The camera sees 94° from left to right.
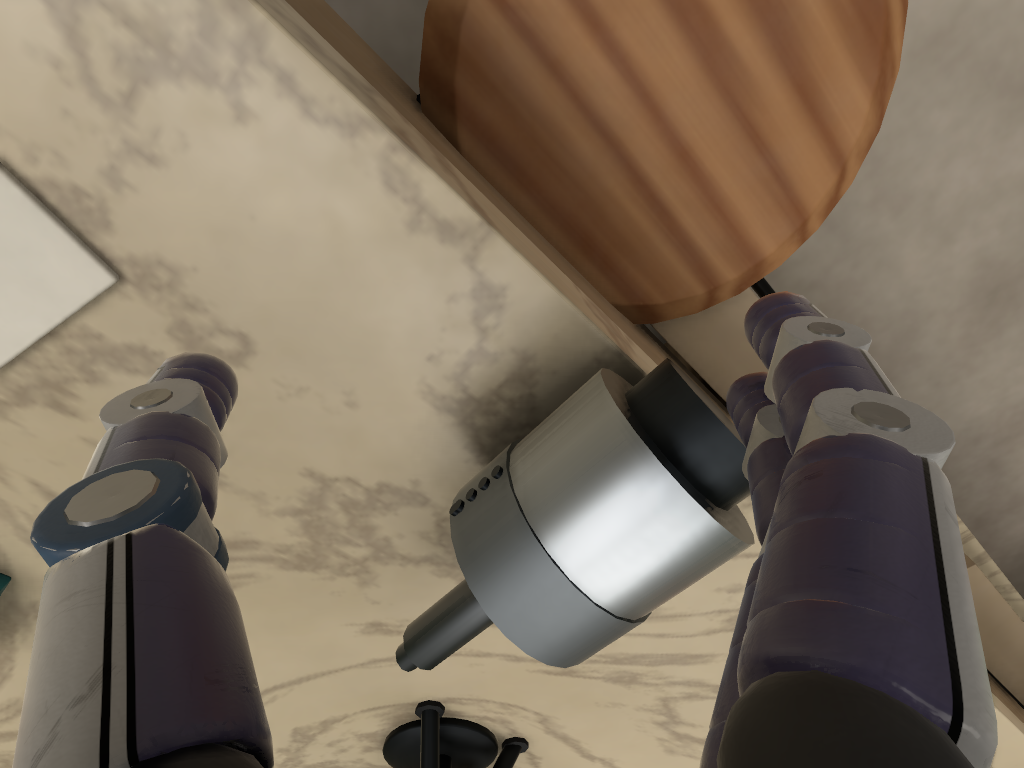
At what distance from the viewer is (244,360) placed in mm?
247

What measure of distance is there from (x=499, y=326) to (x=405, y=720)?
1.293 ft

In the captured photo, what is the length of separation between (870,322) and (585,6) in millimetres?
1235

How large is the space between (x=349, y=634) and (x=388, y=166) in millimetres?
334

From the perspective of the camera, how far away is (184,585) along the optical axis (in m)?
0.062

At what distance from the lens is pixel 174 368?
0.376ft

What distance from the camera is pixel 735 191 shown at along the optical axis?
0.424 m

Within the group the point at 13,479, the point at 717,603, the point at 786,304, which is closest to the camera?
the point at 786,304

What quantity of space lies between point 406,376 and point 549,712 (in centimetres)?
36.4

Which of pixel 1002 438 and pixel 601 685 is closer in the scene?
pixel 601 685

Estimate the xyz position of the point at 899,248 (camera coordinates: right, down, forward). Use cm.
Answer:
(91.4, -31.9, 113.5)

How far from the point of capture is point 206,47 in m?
0.180

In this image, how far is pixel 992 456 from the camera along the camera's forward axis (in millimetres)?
1479

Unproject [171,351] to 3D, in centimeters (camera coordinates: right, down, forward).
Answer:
(-17.2, -1.6, 24.2)

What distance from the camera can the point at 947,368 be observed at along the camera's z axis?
131.0 centimetres

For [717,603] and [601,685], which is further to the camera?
[601,685]

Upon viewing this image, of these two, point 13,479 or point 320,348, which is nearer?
point 320,348

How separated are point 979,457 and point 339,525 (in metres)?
1.945

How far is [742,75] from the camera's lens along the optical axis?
1.247 ft

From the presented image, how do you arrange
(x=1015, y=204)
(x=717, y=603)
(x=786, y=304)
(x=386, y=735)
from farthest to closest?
(x=1015, y=204)
(x=386, y=735)
(x=717, y=603)
(x=786, y=304)

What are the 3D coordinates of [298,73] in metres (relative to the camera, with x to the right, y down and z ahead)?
(-0.082, -0.120, 0.186)

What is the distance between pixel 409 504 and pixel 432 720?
243 millimetres

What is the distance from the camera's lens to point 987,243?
1137mm
